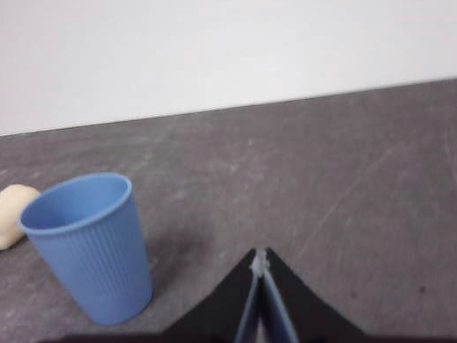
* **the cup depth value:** 10.4 inches
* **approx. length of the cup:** 4.7 inches
